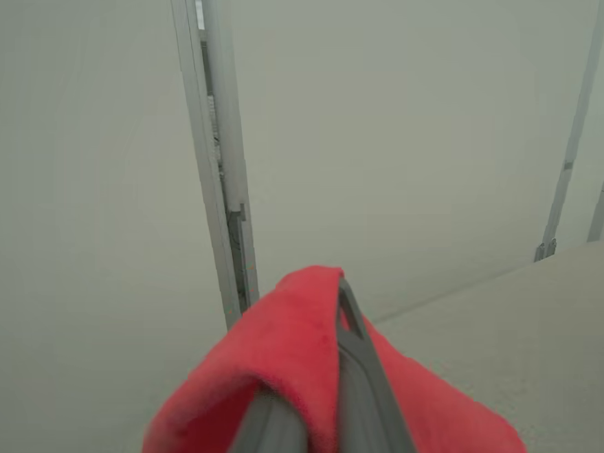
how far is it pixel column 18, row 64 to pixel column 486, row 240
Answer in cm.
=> ~99.2 centimetres.
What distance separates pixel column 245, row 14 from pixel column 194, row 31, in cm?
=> ~7.4 centimetres.
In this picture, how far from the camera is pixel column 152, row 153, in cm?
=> ~47.7 centimetres.
